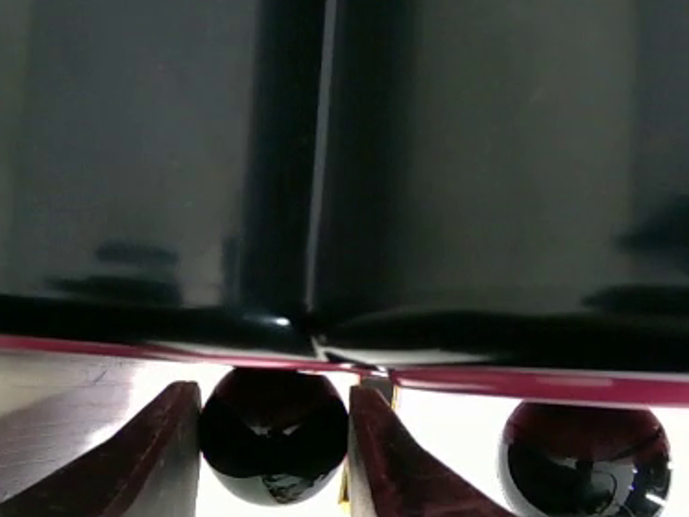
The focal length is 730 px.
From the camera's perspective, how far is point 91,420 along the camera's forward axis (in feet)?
0.464

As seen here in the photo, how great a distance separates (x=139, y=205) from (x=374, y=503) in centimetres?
4.8

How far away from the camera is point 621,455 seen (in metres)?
0.130

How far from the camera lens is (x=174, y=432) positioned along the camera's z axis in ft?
0.370

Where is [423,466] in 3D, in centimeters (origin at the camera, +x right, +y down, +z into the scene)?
(1.1, 2.8, 9.6)

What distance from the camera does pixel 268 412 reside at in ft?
0.467

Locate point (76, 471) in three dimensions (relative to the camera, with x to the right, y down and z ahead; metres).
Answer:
(-0.035, 0.028, 0.092)

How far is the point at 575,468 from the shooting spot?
130 millimetres

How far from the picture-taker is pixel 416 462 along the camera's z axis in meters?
0.097

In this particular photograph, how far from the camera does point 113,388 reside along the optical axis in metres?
0.149

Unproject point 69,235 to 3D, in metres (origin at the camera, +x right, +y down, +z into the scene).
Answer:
(-0.022, -0.002, 0.057)

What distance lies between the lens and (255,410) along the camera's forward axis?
0.142m

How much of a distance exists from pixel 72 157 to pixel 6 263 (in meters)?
0.010

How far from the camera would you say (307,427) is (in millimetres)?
143
